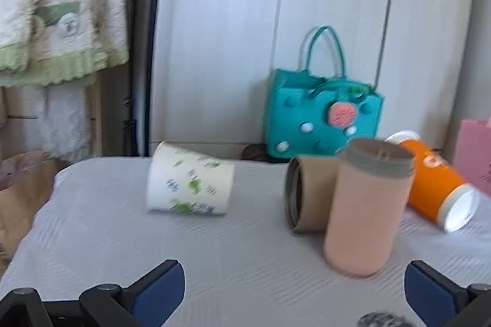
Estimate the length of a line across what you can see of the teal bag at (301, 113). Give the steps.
True span ≈ 28.2 cm
Opposite edges: (265, 139), (349, 79)
Span in pixels = √((349 - 265)² + (139 - 79)²) = 103 px
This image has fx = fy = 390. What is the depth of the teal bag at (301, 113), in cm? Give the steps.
Depth = focal length × true span / span in pixels = 390 × 28.2 / 103 = 106.8 cm
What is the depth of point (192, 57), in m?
1.013
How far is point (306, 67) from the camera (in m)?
1.088
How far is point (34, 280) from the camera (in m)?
0.248
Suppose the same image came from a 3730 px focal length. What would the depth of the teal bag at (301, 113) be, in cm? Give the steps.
Depth = focal length × true span / span in pixels = 3730 × 28.2 / 103 = 1021.2 cm
